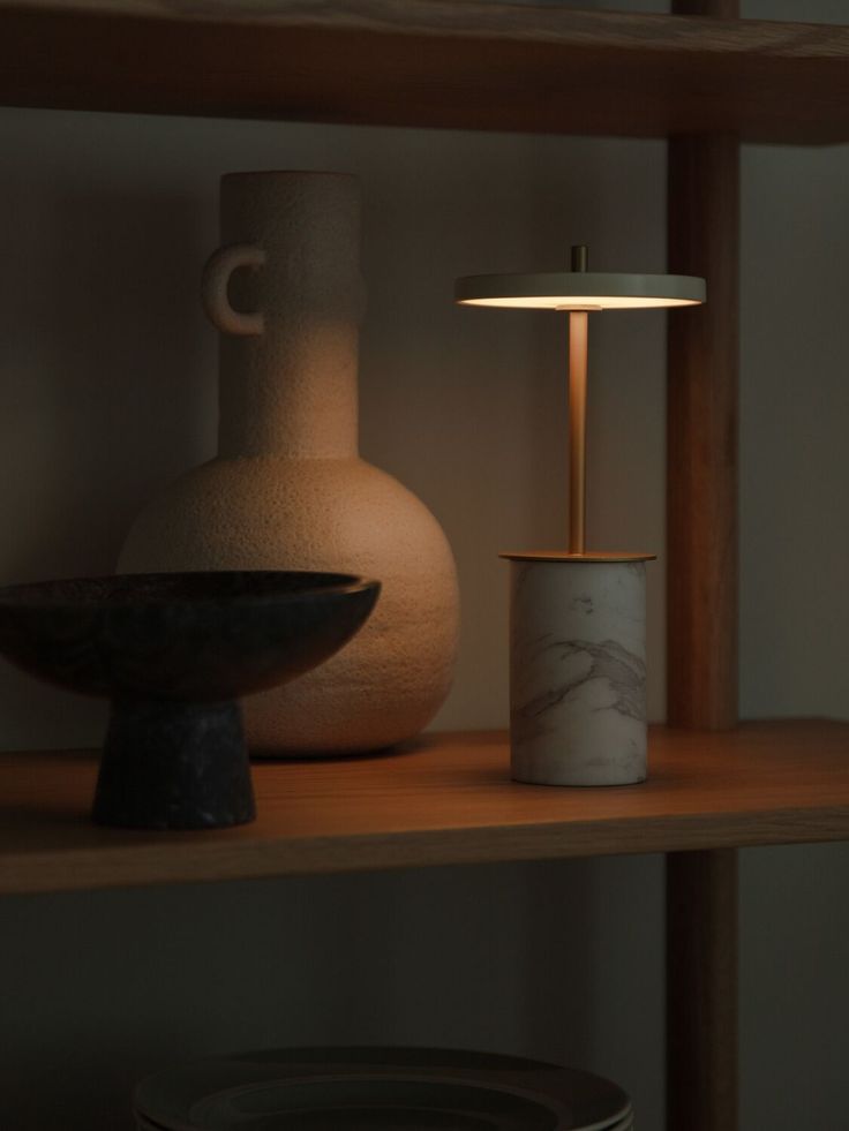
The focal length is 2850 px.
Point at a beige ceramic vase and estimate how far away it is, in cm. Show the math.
Location: (308, 473)
Opposite edges: (253, 173), (359, 749)
Size in pixels = √((359 - 253)² + (749 - 173)²) = 586 px
Actual size ≈ 31.9 cm
Distance from the camera = focal length × actual size / size in pixels = 2850 × 31.9 / 586 = 155.1 cm
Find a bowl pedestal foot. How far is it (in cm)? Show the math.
Location: (173, 767)
Opposite edges: (100, 766), (249, 768)
Size in pixels = √((249 - 100)² + (768 - 766)²) = 149 px
Actual size ≈ 7.2 cm
Distance from the camera = focal length × actual size / size in pixels = 2850 × 7.2 / 149 = 137.7 cm
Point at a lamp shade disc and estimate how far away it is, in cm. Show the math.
Location: (579, 289)
Opposite edges: (455, 289), (704, 292)
Size in pixels = √((704 - 455)² + (292 - 289)²) = 249 px
Actual size ≈ 13.0 cm
Distance from the camera = focal length × actual size / size in pixels = 2850 × 13.0 / 249 = 148.8 cm
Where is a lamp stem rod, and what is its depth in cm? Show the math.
Location: (578, 430)
Opposite edges: (576, 552), (578, 310)
Size in pixels = √((578 - 576)² + (552 - 310)²) = 242 px
Actual size ≈ 13.3 cm
Distance from the camera = focal length × actual size / size in pixels = 2850 × 13.3 / 242 = 156.6 cm
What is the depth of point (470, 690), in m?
1.760
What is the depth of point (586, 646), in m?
1.476
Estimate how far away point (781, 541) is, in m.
1.843
